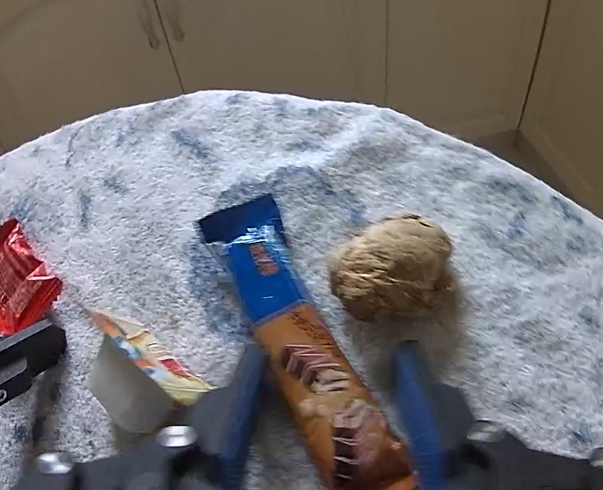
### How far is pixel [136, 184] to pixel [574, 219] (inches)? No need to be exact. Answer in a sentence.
In the real scene, pixel [136, 184] and pixel [574, 219] are separated by 8 in, point to point.

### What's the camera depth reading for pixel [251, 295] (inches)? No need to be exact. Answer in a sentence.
Along the camera's viewing axis, pixel [251, 295] is 5 in out.

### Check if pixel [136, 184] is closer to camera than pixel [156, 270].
no

